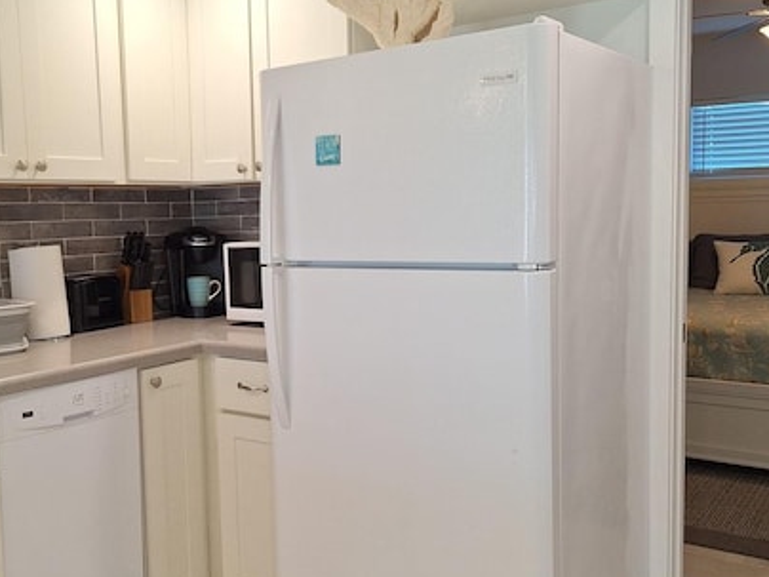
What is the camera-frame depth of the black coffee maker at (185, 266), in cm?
329.3
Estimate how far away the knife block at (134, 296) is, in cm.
315.0
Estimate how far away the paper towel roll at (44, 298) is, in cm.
278.1
